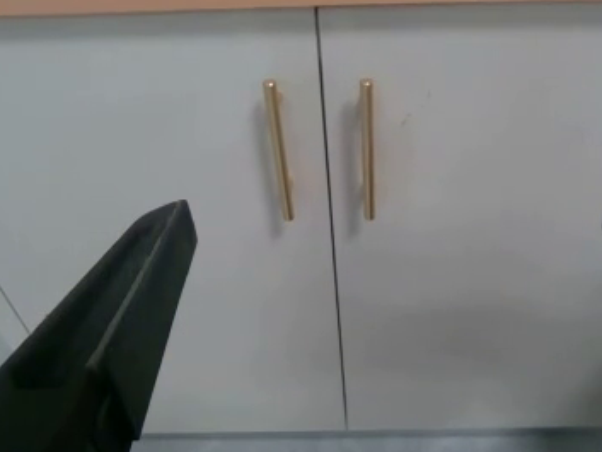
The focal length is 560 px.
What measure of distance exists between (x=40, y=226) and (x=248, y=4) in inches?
13.33

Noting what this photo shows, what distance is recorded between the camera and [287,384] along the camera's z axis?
760mm

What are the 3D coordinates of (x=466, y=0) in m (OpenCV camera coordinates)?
(0.125, -0.169, 0.409)

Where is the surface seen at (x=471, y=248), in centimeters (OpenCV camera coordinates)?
(18.4, 2.4, 58.1)

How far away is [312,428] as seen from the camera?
0.83 meters

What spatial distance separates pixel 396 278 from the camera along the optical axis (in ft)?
2.02

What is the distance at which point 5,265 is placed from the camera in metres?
0.65

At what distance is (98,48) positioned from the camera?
47.7 centimetres

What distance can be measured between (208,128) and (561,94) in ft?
1.03

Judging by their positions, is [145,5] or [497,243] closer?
[145,5]

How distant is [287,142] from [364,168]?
3.04 inches

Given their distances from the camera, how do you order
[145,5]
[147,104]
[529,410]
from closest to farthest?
[145,5], [147,104], [529,410]

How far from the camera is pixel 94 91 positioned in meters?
0.50

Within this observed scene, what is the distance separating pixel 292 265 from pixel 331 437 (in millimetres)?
444

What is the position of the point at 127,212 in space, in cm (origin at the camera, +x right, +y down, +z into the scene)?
(-17.5, -1.3, 58.7)

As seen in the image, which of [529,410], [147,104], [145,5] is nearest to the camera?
[145,5]

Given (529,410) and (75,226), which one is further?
(529,410)

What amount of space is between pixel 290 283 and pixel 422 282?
0.15m

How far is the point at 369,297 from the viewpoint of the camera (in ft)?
2.10

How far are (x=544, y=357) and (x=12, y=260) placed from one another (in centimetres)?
65.1

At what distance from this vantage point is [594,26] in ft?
1.38

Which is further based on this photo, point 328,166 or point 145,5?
point 328,166

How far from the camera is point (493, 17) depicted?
426 mm
